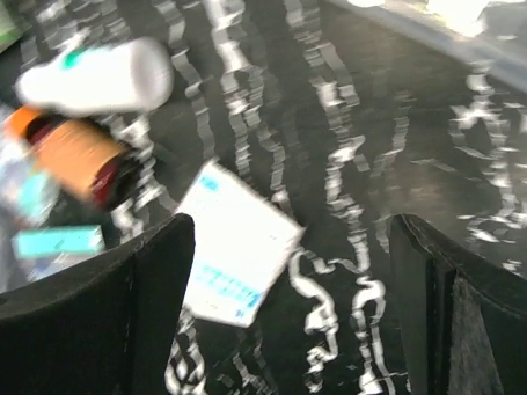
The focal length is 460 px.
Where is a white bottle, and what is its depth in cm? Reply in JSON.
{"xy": [125, 78], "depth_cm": 28.4}
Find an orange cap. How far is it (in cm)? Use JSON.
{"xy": [20, 119], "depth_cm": 33.3}
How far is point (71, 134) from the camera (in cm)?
32.2
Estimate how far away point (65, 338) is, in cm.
7.0
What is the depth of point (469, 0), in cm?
25.5
